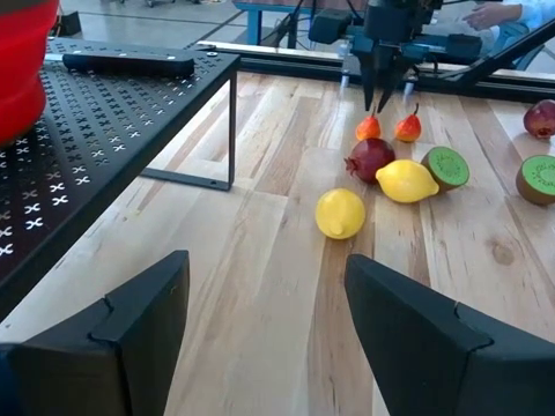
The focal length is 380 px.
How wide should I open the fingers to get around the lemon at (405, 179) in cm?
Roughly 4.5cm
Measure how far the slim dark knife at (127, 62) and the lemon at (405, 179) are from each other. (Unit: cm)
Roughly 27.5cm
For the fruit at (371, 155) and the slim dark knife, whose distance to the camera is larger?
The fruit
